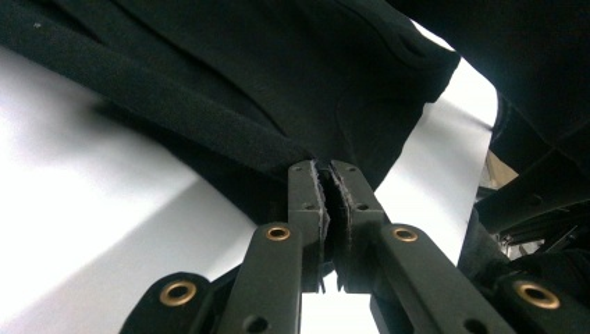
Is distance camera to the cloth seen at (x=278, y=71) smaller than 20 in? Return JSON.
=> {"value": true}
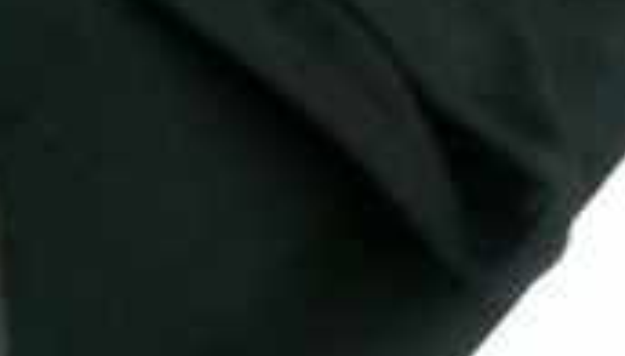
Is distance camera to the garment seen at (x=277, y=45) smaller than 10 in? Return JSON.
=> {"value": true}
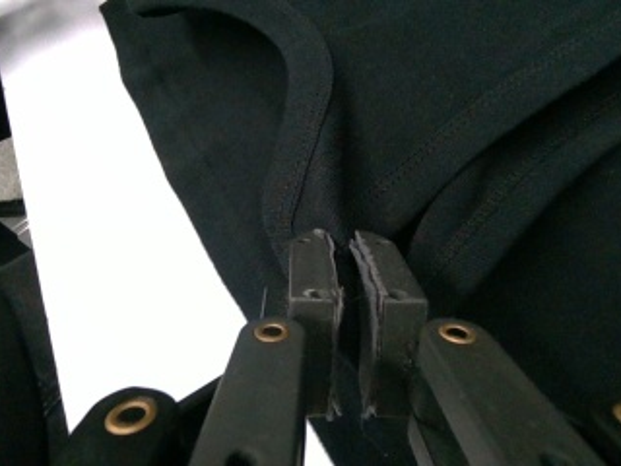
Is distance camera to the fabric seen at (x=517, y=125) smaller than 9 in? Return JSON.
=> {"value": true}
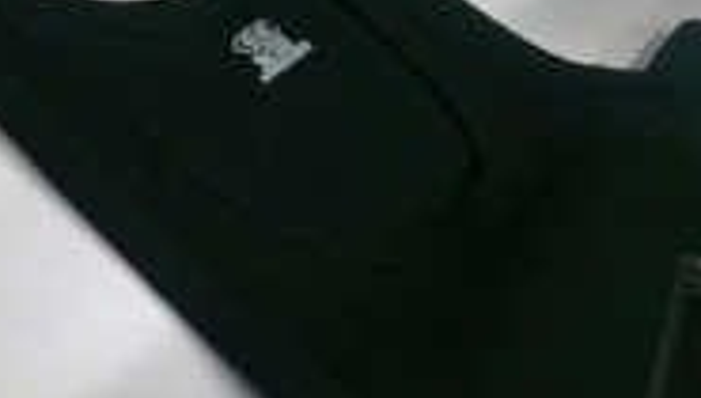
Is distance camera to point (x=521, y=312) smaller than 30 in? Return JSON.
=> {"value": true}
